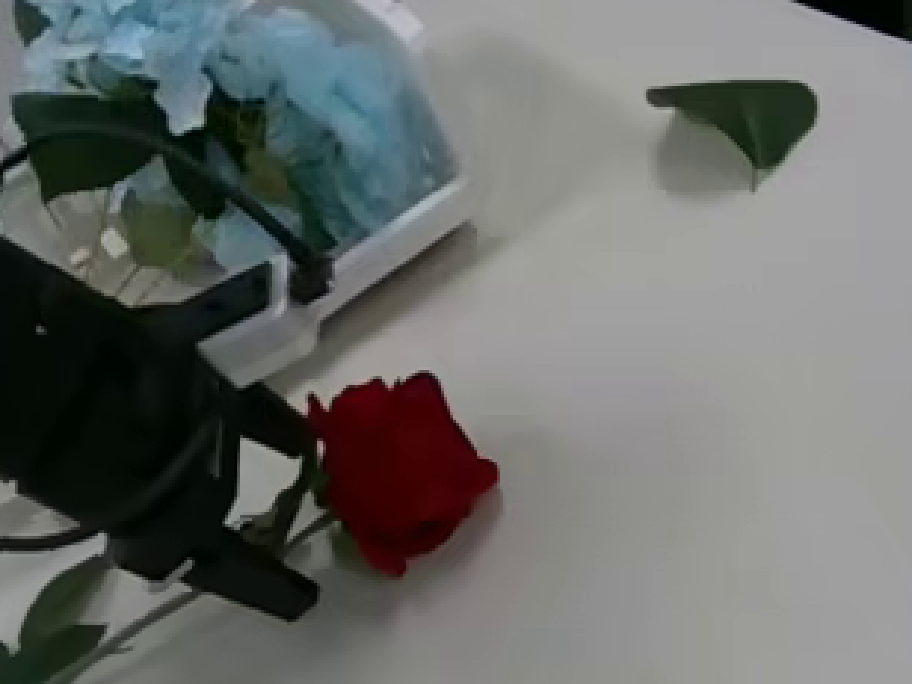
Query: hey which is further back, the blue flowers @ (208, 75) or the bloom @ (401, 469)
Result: Looks like the blue flowers.
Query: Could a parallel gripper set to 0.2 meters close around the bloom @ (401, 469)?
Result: Yes.
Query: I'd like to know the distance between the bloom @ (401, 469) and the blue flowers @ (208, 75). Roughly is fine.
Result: The distance is about 29 centimeters.
